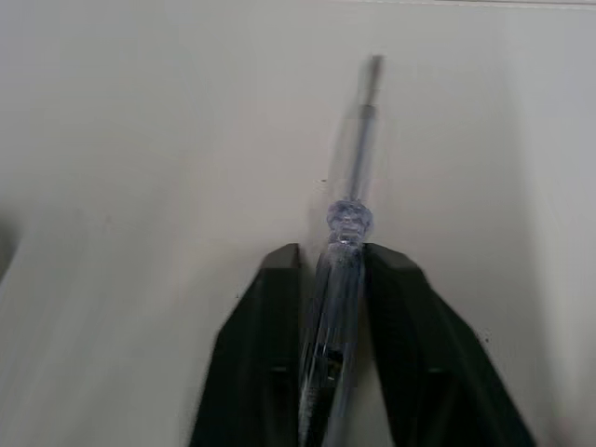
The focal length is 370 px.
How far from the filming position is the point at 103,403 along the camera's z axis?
89 mm

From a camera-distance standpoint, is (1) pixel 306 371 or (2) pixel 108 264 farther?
(2) pixel 108 264

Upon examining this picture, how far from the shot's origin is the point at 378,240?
9.8 cm

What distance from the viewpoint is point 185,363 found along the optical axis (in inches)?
3.58

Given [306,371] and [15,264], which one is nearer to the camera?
[306,371]

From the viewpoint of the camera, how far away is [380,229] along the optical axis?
100 mm

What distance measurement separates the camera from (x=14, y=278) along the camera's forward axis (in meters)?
0.107

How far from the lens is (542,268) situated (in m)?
0.093

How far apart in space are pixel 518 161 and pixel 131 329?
0.402 feet

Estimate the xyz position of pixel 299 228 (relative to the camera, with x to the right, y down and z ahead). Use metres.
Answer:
(0.001, 0.001, 0.103)

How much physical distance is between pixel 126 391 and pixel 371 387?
0.061 metres

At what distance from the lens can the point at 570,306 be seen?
0.291 ft

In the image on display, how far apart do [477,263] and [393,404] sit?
4.5 cm

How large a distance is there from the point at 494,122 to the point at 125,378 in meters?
0.132

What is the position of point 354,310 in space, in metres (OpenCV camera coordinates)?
(0.015, 0.021, 0.090)

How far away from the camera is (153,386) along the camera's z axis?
0.090 meters

